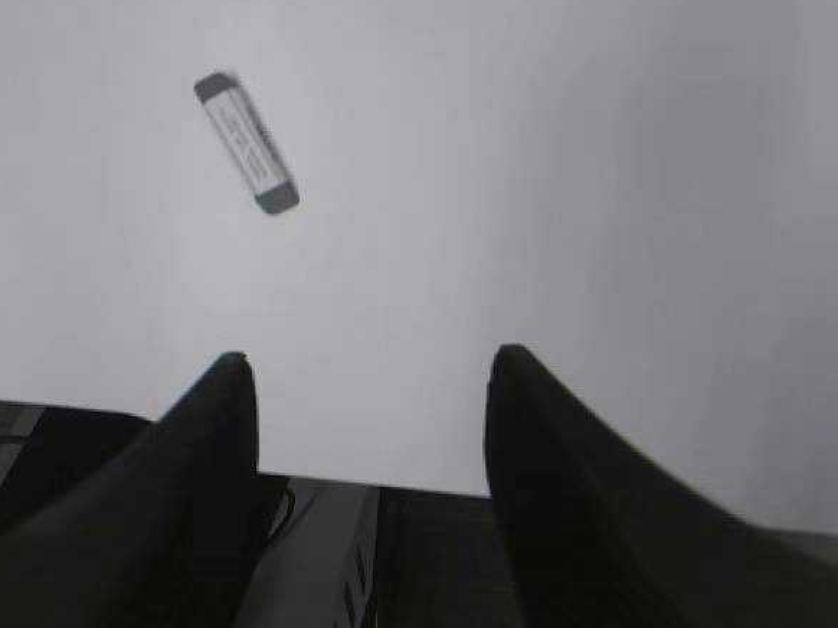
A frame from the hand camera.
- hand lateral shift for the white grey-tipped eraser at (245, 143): Left by 5.0 centimetres
